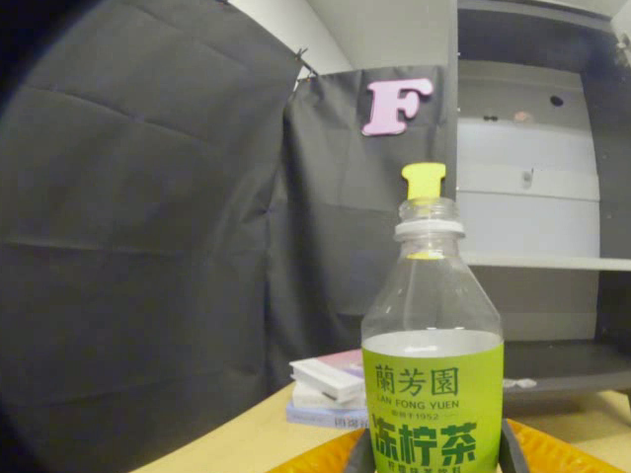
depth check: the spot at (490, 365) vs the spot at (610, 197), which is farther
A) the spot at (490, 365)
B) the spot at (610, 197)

B

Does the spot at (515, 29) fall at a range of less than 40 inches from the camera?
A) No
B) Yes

B

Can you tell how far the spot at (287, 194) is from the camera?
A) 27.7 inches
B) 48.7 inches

B

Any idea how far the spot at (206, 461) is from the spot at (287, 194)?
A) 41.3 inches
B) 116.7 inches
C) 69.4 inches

A

